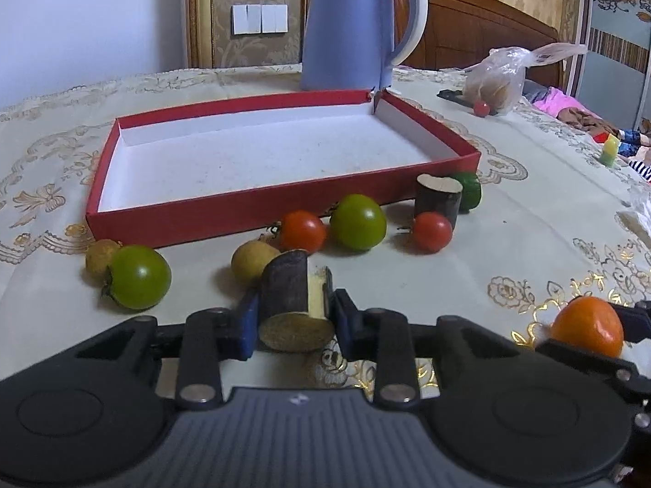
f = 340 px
Edge to edge, how wide is the smooth round green tomato at column 357, row 219? Approximately 35 mm.
What is the distance between the red tray at column 194, row 172 and the smooth round green tomato at column 357, row 219, measured point to point? Estimated: 159 mm.
What is the depth value of the small red tomato at column 301, row 230? Somewhere near 203 mm.
